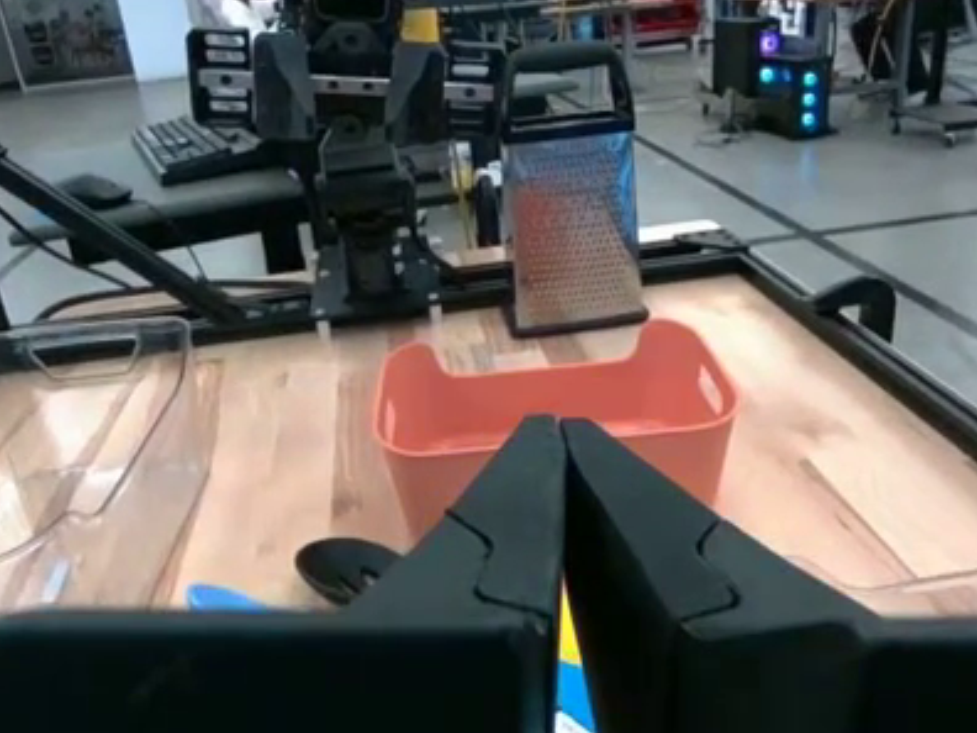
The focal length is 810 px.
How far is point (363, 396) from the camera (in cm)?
64.6
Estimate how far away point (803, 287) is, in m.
0.730
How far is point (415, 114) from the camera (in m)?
0.466
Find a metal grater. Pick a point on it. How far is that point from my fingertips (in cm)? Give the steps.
Where the fingertips would meet: pixel (563, 448), depth ≈ 10.9 cm
Metal grater: pixel (568, 151), depth ≈ 67.6 cm
Forward = object depth − fingertip depth = 67.6 − 10.9 = 56.7 cm
Right of the fingertips ≈ 6.0 cm
Down from the fingertips ≈ -15.1 cm
Straight-line distance = √(forward² + right² + down²) = √(56.7² + 6.0² + (-15.1)²) = 59.0 cm
